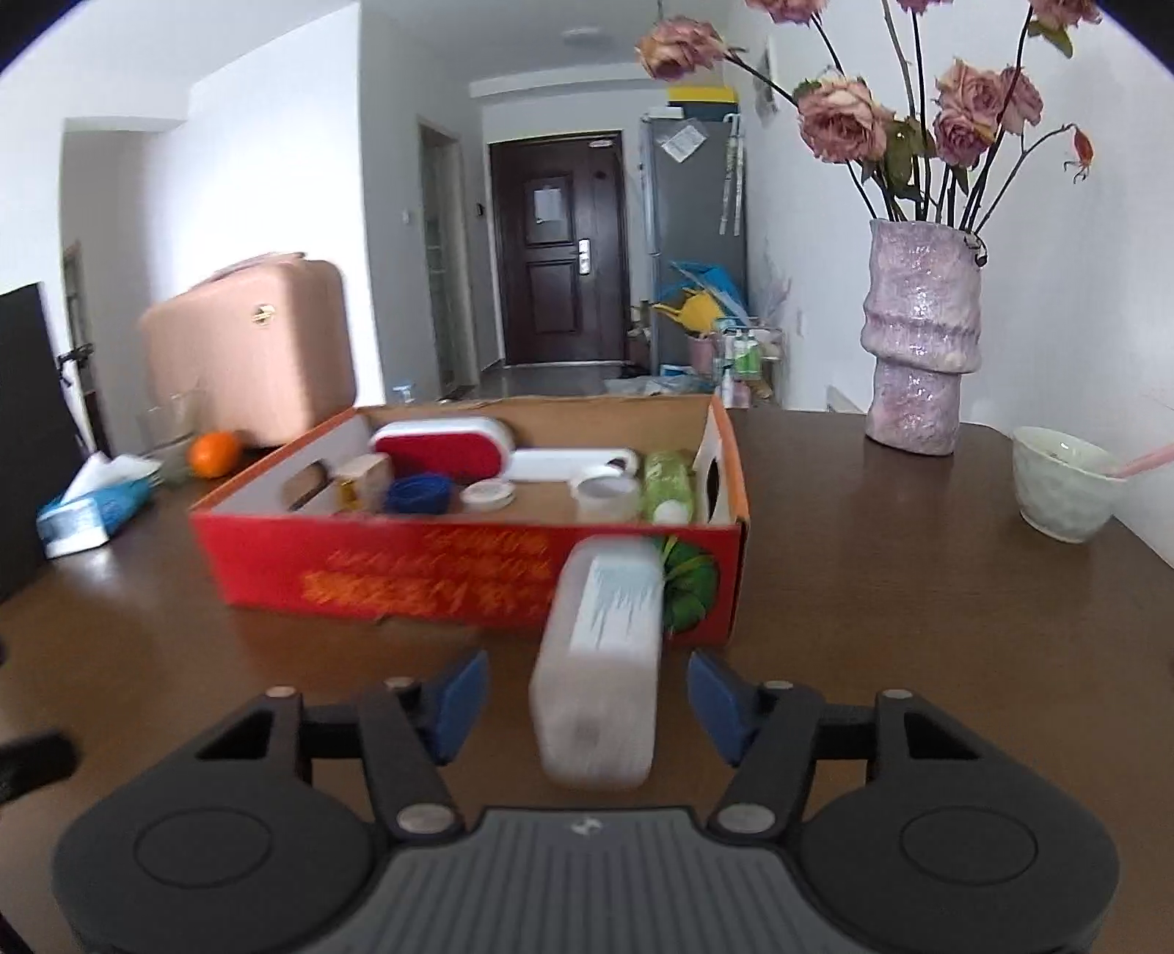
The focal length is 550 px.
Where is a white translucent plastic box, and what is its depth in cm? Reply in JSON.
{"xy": [599, 661], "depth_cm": 17.0}
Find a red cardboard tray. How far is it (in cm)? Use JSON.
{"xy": [412, 573], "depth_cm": 26.3}
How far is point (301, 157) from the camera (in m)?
2.113
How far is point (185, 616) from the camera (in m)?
0.294
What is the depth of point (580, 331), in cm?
461.7
